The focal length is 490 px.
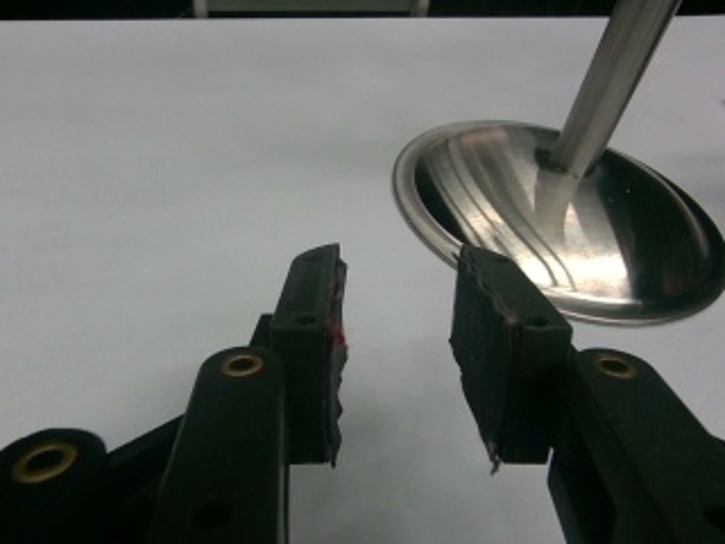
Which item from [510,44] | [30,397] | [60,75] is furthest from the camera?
[510,44]

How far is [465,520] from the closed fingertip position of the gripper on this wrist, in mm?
62

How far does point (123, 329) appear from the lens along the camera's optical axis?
0.490 feet

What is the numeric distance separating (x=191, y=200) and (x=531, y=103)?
221mm

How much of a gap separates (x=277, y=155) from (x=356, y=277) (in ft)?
0.286

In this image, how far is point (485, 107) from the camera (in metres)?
0.296

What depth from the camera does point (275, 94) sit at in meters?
0.278

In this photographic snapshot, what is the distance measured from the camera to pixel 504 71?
345 millimetres

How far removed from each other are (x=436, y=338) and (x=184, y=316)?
81 millimetres

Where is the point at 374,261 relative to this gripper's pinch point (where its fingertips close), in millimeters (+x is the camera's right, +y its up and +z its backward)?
(-3, 6, -74)

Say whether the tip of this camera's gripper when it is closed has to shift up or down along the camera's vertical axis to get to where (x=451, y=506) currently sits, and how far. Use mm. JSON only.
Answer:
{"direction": "down", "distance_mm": 56}

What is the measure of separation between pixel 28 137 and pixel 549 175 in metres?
0.236

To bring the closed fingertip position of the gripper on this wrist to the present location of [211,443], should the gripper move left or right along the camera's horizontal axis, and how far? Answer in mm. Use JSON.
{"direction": "left", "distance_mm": 25}

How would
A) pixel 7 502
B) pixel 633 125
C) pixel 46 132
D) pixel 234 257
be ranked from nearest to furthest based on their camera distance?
1. pixel 7 502
2. pixel 234 257
3. pixel 46 132
4. pixel 633 125

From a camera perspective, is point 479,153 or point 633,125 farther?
point 633,125

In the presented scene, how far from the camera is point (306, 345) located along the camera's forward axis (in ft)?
0.245

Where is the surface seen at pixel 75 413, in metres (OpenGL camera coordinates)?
(-0.076, -0.038, -0.128)

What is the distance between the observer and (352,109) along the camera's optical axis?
275 mm

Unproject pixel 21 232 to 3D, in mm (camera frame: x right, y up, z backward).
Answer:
(-123, 14, -174)

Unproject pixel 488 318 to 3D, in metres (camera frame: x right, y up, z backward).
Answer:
(0.022, -0.008, -0.085)

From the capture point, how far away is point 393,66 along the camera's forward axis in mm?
327

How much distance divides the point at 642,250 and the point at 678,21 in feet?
1.438

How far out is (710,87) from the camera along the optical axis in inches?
14.48

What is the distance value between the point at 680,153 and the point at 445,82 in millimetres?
144

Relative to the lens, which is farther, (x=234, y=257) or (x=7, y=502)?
(x=234, y=257)

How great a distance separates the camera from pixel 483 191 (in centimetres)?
21.6

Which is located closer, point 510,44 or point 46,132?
point 46,132
